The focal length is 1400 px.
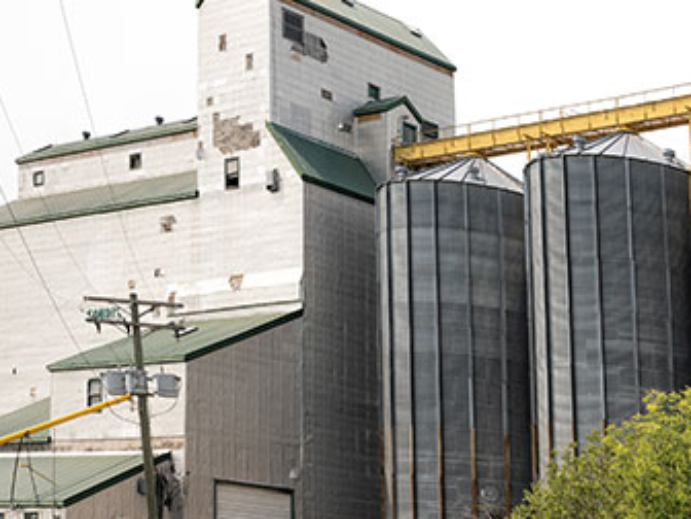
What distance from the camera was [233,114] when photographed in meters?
61.4

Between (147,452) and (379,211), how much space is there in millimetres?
18212

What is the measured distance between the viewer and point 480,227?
56522 mm

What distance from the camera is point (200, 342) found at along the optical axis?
178 ft

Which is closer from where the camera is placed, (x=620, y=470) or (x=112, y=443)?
(x=620, y=470)

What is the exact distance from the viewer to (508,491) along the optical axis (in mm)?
53625

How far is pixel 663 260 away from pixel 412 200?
34.8ft

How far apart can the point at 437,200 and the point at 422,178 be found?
4.41 ft

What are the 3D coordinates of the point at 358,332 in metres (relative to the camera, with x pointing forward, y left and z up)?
(59.97, -0.57, -3.14)

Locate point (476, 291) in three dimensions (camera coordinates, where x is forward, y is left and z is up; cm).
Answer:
(5577, -523, -127)

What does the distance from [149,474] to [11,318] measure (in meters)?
26.0

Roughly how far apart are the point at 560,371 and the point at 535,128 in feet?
40.8

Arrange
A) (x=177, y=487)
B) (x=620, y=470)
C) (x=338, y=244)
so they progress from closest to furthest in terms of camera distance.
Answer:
1. (x=620, y=470)
2. (x=177, y=487)
3. (x=338, y=244)

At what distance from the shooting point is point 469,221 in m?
56.4

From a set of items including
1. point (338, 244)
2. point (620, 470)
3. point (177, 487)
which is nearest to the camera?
point (620, 470)

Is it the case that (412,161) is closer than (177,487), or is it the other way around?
(177,487)

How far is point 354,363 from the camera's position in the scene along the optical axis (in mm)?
59431

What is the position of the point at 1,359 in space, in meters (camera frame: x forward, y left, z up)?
(66.95, 16.38, -4.76)

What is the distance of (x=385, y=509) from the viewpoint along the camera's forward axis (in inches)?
2178

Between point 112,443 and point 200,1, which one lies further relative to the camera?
point 200,1

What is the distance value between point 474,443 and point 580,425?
513 cm

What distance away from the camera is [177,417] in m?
51.0

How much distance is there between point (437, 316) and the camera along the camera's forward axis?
181 feet
